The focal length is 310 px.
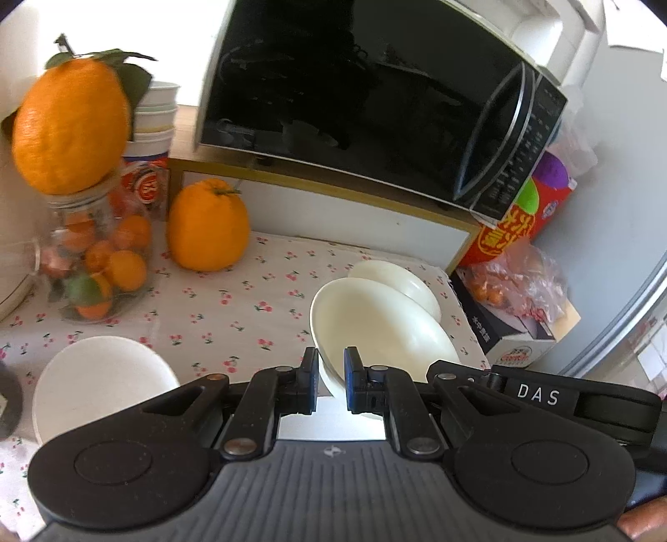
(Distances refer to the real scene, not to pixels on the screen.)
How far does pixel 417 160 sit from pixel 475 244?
1.279ft

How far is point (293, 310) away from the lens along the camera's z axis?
32.4 centimetres

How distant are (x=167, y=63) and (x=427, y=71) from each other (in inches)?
15.66

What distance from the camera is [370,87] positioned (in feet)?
0.919

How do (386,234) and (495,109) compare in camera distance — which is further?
(386,234)

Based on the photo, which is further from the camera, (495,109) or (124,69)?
(495,109)

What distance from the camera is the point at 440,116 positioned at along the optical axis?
31.7 cm

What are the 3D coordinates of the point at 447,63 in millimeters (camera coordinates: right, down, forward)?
(133, -250, 268)

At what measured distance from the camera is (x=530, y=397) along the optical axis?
0.328ft

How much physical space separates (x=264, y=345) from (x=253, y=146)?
0.670ft

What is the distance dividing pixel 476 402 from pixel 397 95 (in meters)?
0.323

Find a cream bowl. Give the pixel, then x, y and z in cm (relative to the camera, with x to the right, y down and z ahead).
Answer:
[375, 329], at (3.0, 3.2, 20.6)

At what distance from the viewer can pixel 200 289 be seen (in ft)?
0.982

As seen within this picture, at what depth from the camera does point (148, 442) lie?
5.4cm

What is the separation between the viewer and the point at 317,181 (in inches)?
15.55

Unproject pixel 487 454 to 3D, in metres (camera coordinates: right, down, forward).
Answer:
(0.033, 0.036, 0.052)

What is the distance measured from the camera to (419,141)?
334mm

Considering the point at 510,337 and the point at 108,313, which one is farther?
the point at 510,337
